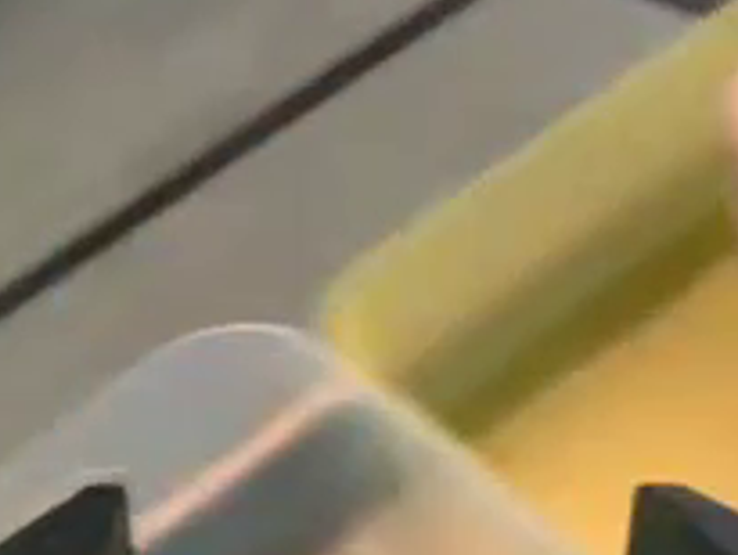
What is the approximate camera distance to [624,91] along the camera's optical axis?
10.68 inches

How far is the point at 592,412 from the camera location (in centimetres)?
28.8

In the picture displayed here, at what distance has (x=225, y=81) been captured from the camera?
7.028 feet

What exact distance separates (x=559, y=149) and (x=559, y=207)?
0.049 feet

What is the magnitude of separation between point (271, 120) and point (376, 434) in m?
1.824

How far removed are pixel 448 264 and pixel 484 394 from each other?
41 millimetres

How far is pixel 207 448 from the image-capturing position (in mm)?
236

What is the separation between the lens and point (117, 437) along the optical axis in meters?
0.236

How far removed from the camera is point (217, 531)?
25.2 centimetres

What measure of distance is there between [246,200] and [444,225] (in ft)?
5.357

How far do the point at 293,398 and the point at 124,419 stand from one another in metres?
0.036

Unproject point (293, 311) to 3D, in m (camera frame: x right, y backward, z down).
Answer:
(-0.111, -1.655, 0.050)

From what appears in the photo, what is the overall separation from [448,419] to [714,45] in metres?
0.108

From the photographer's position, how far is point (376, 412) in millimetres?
217

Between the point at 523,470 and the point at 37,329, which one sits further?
the point at 37,329

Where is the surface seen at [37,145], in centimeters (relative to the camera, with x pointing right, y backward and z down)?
(-62.6, -217.1, -24.6)

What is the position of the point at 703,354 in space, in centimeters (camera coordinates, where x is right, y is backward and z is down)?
(8.2, -29.2, 1.9)

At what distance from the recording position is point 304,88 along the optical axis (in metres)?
2.048

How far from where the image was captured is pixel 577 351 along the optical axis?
297 mm
